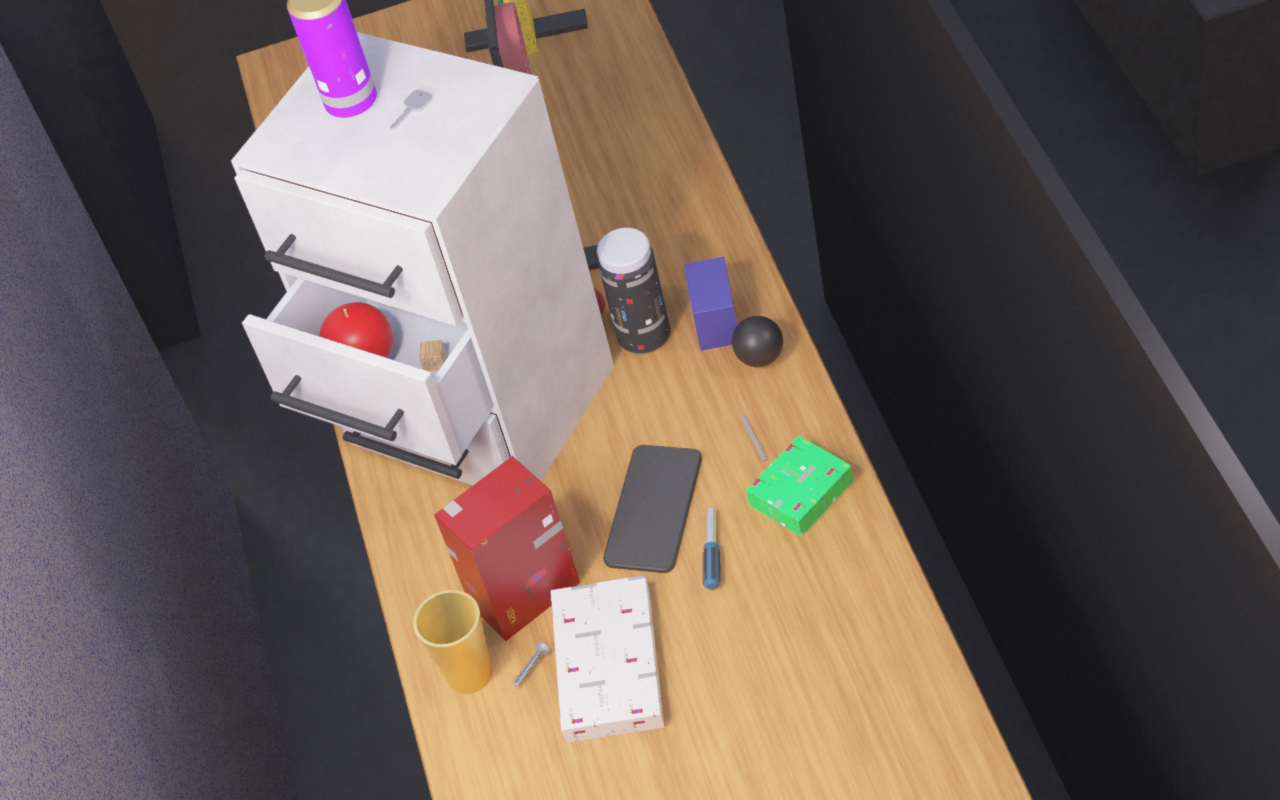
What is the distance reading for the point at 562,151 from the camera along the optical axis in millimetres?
2623

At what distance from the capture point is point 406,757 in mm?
3118

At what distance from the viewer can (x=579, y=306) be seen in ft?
7.454

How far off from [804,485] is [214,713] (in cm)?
88.3

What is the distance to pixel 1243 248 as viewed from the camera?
11.389ft

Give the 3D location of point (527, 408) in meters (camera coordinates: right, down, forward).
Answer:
(-0.117, 0.009, 2.230)

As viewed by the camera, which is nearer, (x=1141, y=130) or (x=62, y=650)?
(x=62, y=650)

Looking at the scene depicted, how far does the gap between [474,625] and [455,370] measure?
0.248 metres

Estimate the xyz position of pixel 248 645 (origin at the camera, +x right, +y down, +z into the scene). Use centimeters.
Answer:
(-56.9, 35.7, 311.8)

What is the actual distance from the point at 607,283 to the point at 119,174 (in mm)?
1372

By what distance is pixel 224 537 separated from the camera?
10.620 ft

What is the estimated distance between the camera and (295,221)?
2.061 metres

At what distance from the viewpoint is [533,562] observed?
7.008 ft

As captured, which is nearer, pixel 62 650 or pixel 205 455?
pixel 62 650

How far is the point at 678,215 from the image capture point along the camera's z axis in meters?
2.523

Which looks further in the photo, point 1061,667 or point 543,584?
point 1061,667

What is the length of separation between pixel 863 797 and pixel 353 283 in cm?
68.1

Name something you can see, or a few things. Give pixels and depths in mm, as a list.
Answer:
- jar (633, 290): 2308 mm
- phone (653, 509): 2247 mm
